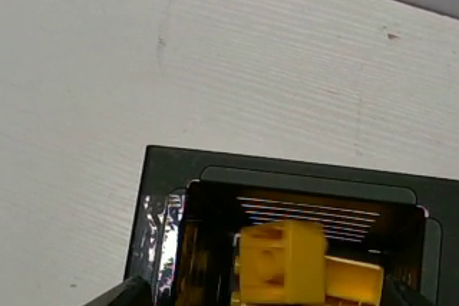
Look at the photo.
Euclidean distance to the small orange plastic brick seen at <281, 253> from fingertips: 7 cm
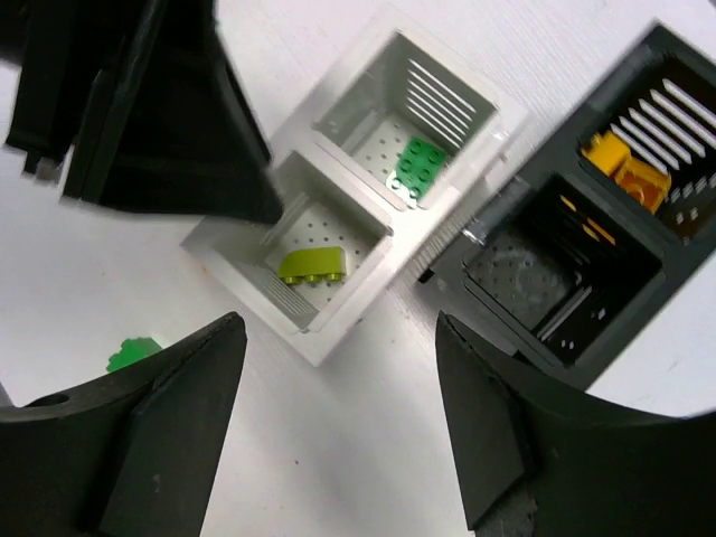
Euclidean distance to the small green brick seen at <421, 161> from fingertips: 23 cm
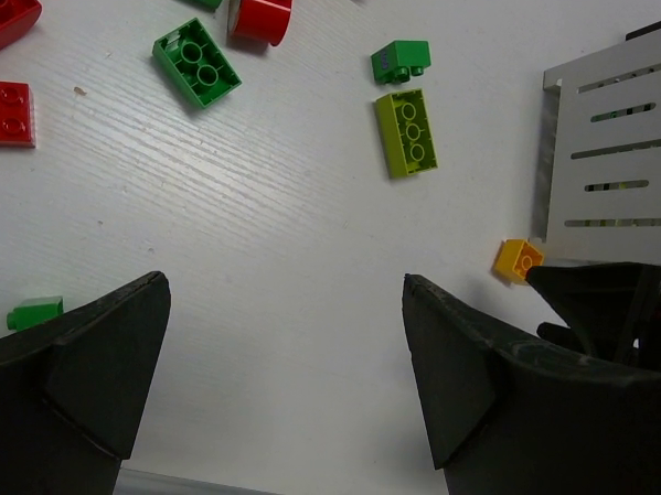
Euclidean distance to the small green brick seen at <402, 60> from fingertips: 24 cm
